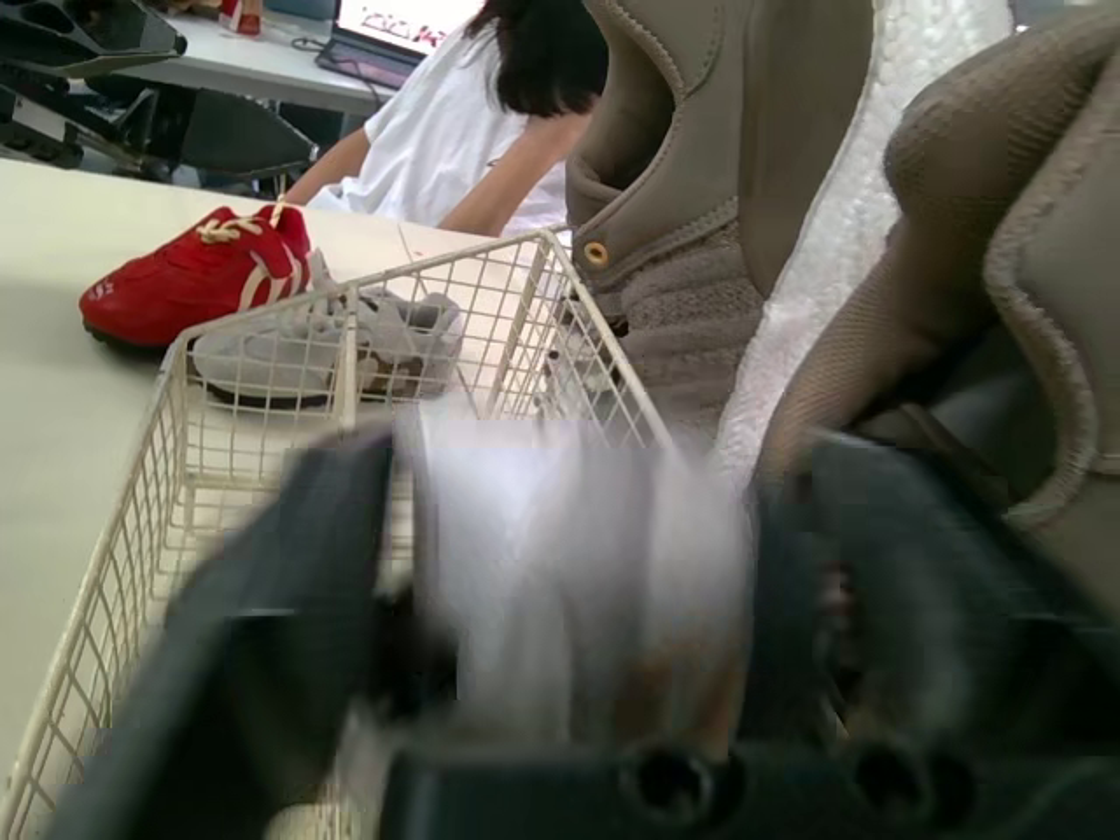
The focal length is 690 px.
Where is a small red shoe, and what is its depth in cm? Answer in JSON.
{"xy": [202, 272], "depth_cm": 43.2}
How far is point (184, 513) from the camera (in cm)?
32.2
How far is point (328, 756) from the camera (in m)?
0.07
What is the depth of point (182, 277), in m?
0.42
